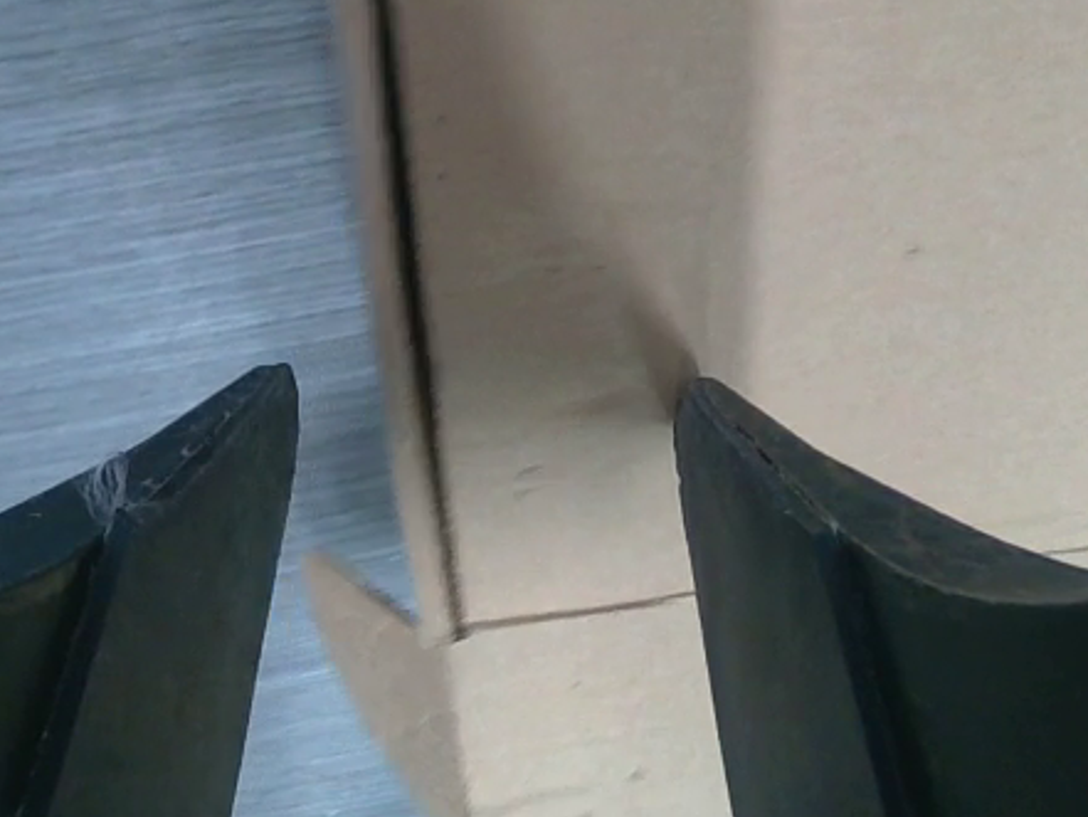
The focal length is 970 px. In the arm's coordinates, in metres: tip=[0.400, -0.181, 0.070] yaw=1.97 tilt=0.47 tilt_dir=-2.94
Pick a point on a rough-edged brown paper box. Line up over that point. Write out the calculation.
Rough-edged brown paper box: at (820, 18)
Going straight down, the gripper lands at: (475, 377)
Error right in the image: about 0.050 m
Error up in the image: about 0.054 m
Image right, in the arm's axes = (cos(yaw), sin(yaw)) = (cos(1.97), sin(1.97)) = (-0.389, 0.921)
Image up, in the arm's axes = (-sin(yaw), cos(yaw)) = (-0.921, -0.389)
Move = error right * image right + error up * image up = 0.050 * (-0.389, 0.921) + 0.054 * (-0.921, -0.389) = (-0.069, 0.025) m
Target = tip + move = (0.400, -0.181) + (-0.069, 0.025) = (0.331, -0.156) m
Length of the move = sqrt((-0.069)^2 + 0.025^2) = 0.073 m
Lined up to begin with (within 0.02 m)? 0.073 >= 0.02, so no
